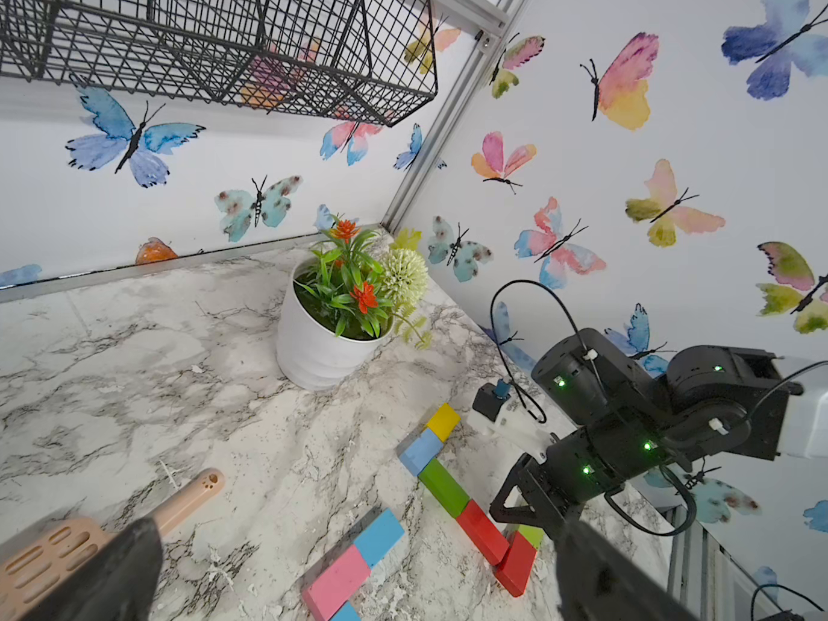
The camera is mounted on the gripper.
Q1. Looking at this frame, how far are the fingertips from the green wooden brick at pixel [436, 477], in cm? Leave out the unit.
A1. 42.6

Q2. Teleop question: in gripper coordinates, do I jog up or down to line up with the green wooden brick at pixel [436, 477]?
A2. down

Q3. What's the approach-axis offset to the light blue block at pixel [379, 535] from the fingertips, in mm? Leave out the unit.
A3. 204

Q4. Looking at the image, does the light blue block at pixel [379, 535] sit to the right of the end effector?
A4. yes

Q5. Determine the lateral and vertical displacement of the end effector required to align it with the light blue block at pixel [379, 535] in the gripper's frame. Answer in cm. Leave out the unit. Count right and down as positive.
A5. [2.4, 28.9]

